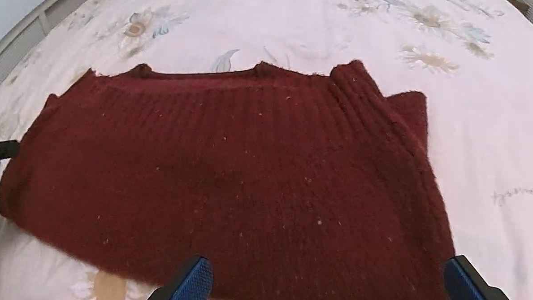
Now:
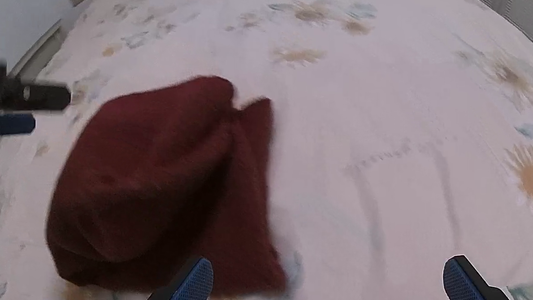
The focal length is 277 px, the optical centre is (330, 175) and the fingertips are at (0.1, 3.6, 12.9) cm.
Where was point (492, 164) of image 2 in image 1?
out of view
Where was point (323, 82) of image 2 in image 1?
[465, 98]
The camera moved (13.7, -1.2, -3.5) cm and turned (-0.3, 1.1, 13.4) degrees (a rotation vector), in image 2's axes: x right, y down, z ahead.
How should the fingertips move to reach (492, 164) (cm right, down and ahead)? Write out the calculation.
In image 1: out of view, so can't triangulate
Depth ≈ 26.1 cm
Right of the camera ≈ 17.3 cm
Down from the camera ≈ -1.2 cm
From the fingertips = (right, down, depth) - fingertips = (17.3, -1.2, 26.1) - (0.1, 3.6, 12.9) = (17.2, -4.8, 13.2) cm
Between the fingers? no
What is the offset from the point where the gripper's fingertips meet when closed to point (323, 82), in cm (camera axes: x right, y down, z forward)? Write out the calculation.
In image 1: (465, 98)
Lens distortion: too large to triangulate
Depth ≈ 33.8 cm
Right of the camera ≈ -0.9 cm
Down from the camera ≈ -11.7 cm
From the fingertips = (right, down, depth) - fingertips = (-0.9, -11.7, 33.8) - (0.1, 3.6, 12.9) = (-1.0, -15.3, 20.9) cm
Between the fingers? no
